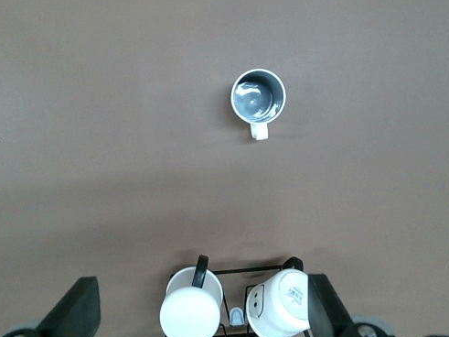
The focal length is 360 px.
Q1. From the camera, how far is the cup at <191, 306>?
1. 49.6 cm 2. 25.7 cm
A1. 1.

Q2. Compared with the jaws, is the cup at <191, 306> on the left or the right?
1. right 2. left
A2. 2.

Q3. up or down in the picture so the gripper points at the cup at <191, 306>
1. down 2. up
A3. 1.

